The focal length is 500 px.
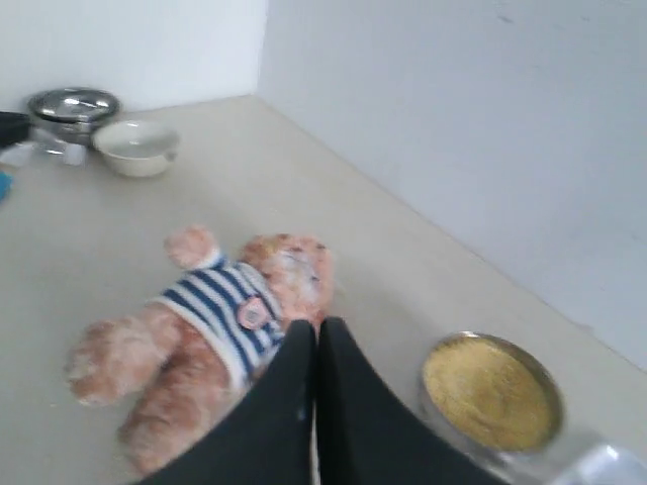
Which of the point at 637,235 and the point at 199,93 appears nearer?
the point at 637,235

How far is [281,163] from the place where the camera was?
882mm

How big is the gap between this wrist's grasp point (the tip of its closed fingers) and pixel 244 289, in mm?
378

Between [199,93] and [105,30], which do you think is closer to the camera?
[105,30]

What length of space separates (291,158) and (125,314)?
44.1cm

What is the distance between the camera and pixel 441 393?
0.486m

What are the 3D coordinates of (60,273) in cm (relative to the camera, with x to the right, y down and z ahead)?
(-30.9, 6.1, 59.5)

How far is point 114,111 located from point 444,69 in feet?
1.806

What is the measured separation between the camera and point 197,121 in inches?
37.77

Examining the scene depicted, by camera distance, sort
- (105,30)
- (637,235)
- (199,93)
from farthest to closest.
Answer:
(199,93), (105,30), (637,235)

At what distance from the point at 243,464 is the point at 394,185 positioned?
81.0 centimetres

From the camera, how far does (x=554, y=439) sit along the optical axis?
17.53 inches

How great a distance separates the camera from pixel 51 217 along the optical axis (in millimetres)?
672

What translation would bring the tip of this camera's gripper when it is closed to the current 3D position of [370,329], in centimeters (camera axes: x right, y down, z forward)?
(6.0, 9.8, 47.8)

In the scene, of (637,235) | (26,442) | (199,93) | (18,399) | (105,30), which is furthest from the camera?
(199,93)

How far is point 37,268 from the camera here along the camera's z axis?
59.5 centimetres

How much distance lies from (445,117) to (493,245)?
0.201 m

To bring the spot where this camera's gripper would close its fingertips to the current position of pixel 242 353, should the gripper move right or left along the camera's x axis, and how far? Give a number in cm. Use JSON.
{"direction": "left", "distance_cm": 7.3}

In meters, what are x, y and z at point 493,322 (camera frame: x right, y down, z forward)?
(0.221, 0.130, 0.640)

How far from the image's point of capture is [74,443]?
43.8 cm

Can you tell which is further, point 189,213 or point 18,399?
point 189,213

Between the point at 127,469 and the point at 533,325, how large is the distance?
1.626 ft

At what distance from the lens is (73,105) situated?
83.4cm

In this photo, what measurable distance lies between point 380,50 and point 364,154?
18.1cm

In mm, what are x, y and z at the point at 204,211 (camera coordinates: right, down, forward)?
(-172, -14, 734)

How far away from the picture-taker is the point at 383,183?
2.862 feet

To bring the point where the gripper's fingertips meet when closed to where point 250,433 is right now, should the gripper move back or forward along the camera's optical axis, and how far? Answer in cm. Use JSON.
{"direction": "back", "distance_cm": 4.9}
